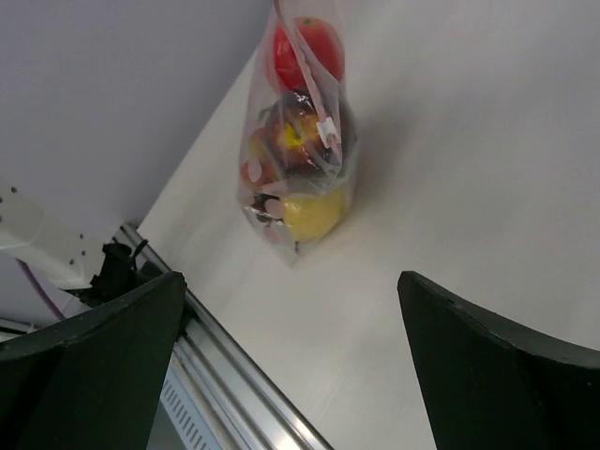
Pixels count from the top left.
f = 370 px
[request] Lateral shift needed to align the end effector with the yellow lemon at pixel (314, 211)?
[reply] 0.8 inches to the right
[request] The yellow lemon at pixel (314, 211): how far in front of the fingers, along the direction the hand points?
[reply] ~7.0 inches
